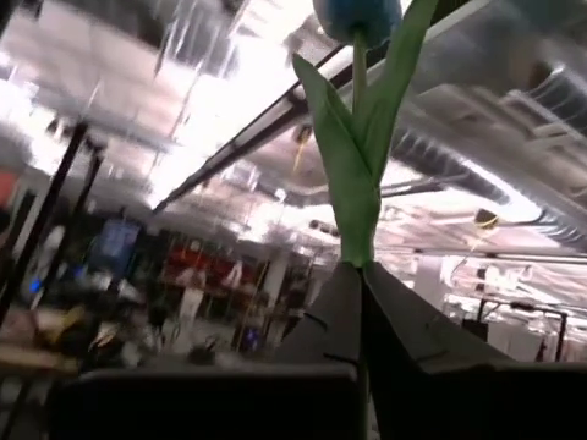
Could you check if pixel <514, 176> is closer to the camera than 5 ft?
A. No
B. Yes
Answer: A. No
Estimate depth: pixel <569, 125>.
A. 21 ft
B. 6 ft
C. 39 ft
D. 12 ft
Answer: B. 6 ft
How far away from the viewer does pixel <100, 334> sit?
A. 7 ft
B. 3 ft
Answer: A. 7 ft
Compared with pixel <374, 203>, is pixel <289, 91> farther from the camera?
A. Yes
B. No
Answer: A. Yes
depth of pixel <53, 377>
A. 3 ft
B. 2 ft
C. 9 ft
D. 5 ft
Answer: D. 5 ft
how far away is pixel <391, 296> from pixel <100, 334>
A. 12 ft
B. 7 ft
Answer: B. 7 ft
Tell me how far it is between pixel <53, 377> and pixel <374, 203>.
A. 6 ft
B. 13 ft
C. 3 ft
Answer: A. 6 ft
